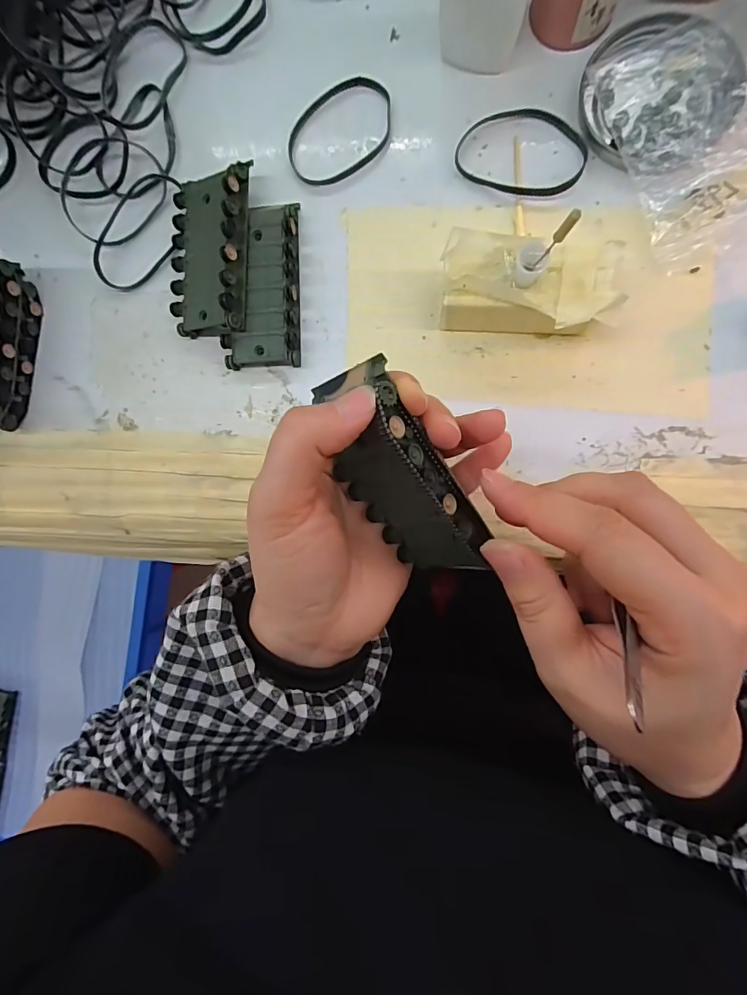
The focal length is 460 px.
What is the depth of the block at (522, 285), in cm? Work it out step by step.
Opposite edges: (442, 308), (625, 297)
Actual size ~ 9.3 cm
Size in the image = sqrt((625 - 442)**2 + (308 - 297)**2) = 183 px
Distance from the camera = focal length * actual size / size in the image = 460 * 9.3 / 183 = 23.4 cm
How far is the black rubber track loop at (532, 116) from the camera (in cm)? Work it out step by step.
Opposite edges: (454, 152), (588, 152)
Actual size ~ 7.4 cm
Size in the image = 588 - 454 = 134 px
Distance from the camera = focal length * actual size / size in the image = 460 * 7.4 / 134 = 25.4 cm
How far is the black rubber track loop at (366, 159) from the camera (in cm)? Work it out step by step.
Opposite edges: (339, 82), (339, 182)
Actual size ~ 5.9 cm
Size in the image = 182 - 82 = 100 px
Distance from the camera = focal length * actual size / size in the image = 460 * 5.9 / 100 = 27.1 cm
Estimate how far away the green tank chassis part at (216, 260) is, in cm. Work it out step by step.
Opposite edges: (227, 167), (221, 338)
Actual size ~ 9.9 cm
Size in the image = sqrt((227 - 221)**2 + (338 - 167)**2) = 171 px
Distance from the camera = focal length * actual size / size in the image = 460 * 9.9 / 171 = 26.6 cm
